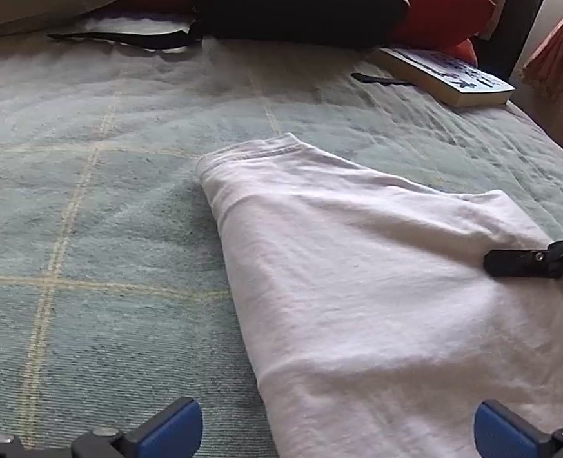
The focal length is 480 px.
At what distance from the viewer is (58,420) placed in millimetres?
185

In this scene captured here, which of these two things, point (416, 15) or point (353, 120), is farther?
point (416, 15)

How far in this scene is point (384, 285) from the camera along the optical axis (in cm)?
26.7

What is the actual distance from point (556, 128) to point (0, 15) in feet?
6.587

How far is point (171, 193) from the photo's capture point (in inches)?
13.36

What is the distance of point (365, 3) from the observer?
0.691m

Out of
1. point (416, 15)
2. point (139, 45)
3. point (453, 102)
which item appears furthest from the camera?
point (416, 15)

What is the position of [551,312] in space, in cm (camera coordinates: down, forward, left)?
(4.9, 26.4, -16.8)

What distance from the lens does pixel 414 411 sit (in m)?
0.204

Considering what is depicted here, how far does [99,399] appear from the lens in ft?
0.655

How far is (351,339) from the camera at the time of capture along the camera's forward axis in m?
0.228

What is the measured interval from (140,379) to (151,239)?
105 mm

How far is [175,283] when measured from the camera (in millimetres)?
270

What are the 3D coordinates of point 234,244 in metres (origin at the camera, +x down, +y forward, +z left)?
(0.008, 0.277, 0.027)

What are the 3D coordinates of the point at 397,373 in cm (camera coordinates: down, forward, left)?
(6.8, 21.6, -5.4)

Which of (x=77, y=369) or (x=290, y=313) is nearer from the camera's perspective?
(x=77, y=369)

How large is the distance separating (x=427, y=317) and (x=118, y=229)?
195 millimetres

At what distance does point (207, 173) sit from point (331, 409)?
19.9 cm

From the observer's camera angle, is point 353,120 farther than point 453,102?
No

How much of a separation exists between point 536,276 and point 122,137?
0.335 meters

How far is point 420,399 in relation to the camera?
8.23 inches

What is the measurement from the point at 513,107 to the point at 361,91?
46.7cm

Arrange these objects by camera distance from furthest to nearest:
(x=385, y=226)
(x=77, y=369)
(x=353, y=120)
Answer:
(x=353, y=120)
(x=385, y=226)
(x=77, y=369)
